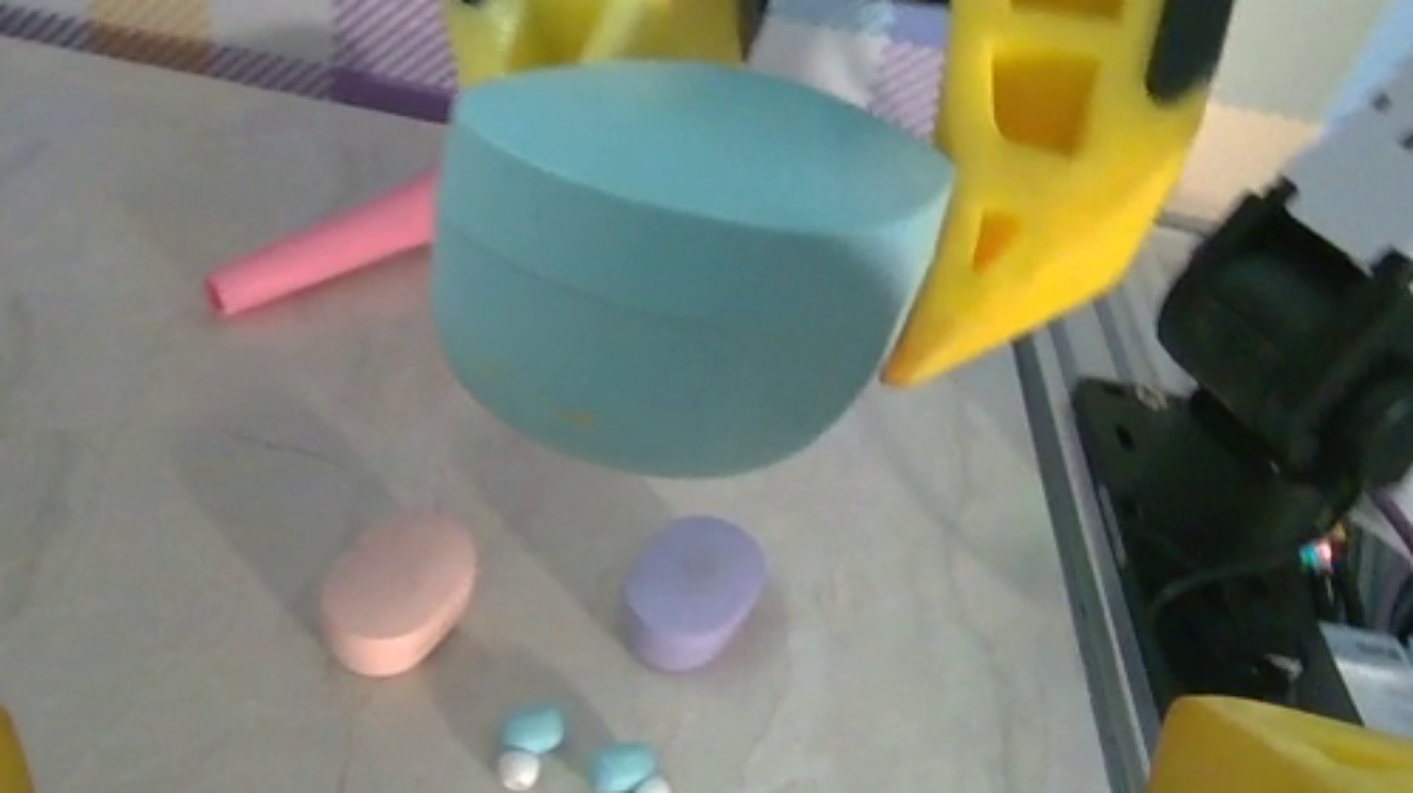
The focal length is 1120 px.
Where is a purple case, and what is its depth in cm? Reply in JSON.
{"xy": [689, 596], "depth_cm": 37.7}
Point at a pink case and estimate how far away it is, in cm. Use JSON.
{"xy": [397, 596], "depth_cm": 35.8}
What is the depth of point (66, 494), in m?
0.407
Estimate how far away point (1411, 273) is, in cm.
33.6
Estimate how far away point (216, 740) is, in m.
0.337
